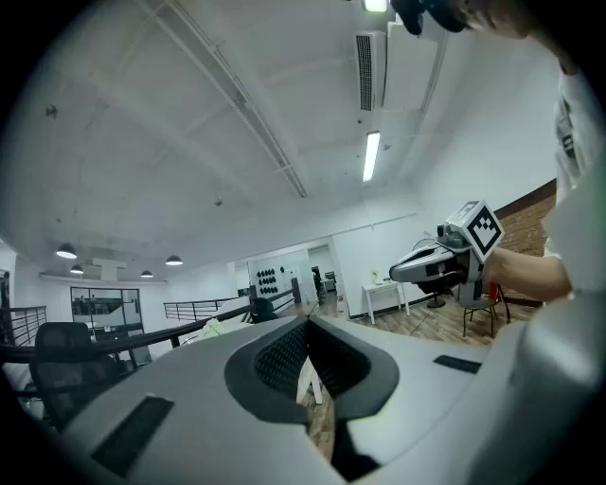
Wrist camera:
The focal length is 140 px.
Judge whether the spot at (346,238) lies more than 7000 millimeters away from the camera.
No
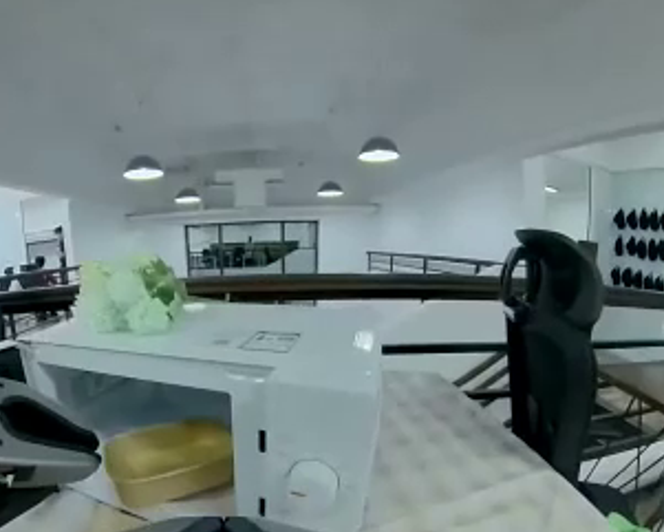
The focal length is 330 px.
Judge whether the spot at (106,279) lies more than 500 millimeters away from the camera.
No
